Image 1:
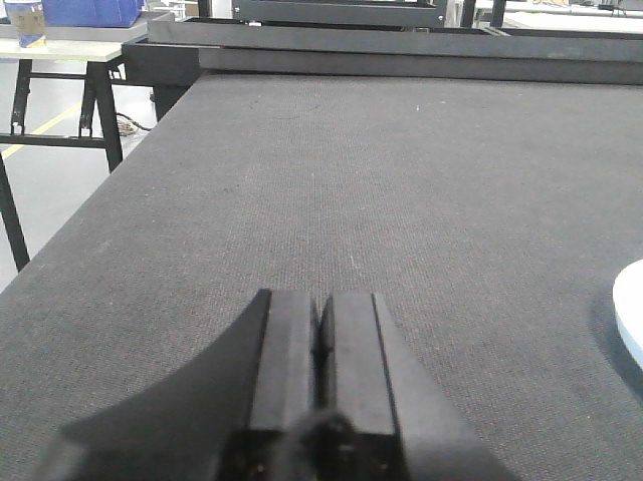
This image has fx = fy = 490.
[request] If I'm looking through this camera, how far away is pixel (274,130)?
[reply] 0.662 meters
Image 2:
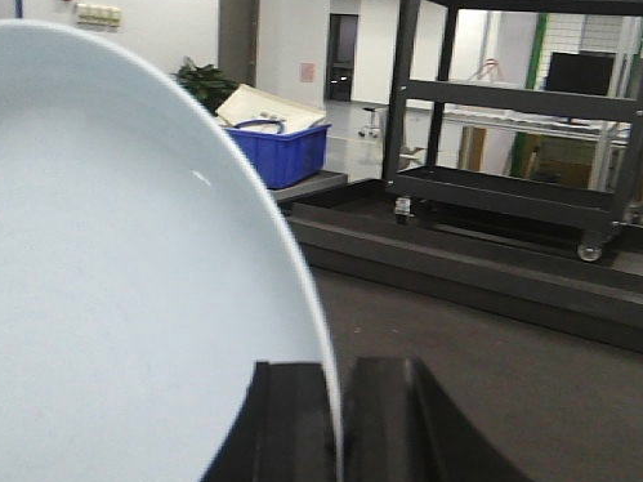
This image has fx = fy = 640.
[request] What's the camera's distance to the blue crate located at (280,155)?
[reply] 1.842 meters
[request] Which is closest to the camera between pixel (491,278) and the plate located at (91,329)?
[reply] the plate located at (91,329)
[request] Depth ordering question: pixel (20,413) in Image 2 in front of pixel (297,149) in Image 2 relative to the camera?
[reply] yes
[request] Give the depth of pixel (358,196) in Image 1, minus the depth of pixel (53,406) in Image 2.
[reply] 0.312 meters
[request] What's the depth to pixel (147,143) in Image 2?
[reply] 0.155 meters
